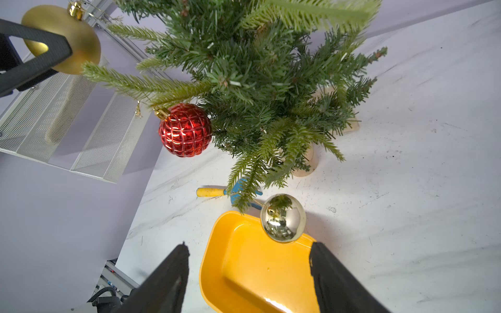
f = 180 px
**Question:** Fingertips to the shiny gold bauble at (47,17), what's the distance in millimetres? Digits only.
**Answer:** 264

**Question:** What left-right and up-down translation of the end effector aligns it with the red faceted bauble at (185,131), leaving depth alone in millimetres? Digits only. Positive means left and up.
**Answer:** [66, 26]

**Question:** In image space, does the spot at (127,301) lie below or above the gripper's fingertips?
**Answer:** below

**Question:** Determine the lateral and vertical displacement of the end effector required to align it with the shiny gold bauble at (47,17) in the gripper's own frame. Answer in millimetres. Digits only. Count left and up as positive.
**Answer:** [191, 121]

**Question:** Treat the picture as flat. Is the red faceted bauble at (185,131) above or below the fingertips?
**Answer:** above

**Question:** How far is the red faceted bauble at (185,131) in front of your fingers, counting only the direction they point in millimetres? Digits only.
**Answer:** 109

